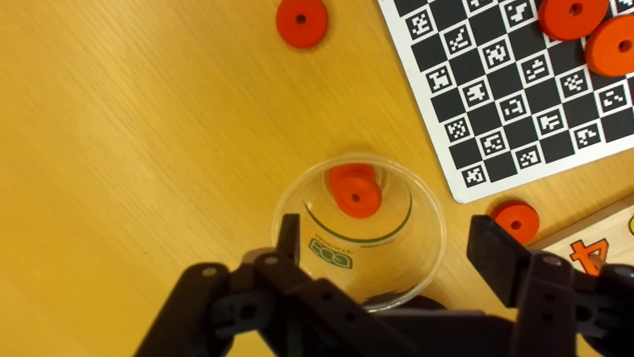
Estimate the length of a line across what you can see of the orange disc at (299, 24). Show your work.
Actual span: about 3.6 cm
Endpoints: (276, 24), (327, 24)
Apparent span = 327 - 276 = 51 px
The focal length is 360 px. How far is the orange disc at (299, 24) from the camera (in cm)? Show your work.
Distance = focal length * actual span / apparent span = 360 * 3.6 / 51 = 25.4 cm
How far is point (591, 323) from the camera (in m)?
0.113
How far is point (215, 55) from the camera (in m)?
0.277
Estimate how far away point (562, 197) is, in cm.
28.9
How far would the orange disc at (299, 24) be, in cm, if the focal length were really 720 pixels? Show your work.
Distance = focal length * actual span / apparent span = 720 * 3.6 / 51 = 50.8 cm
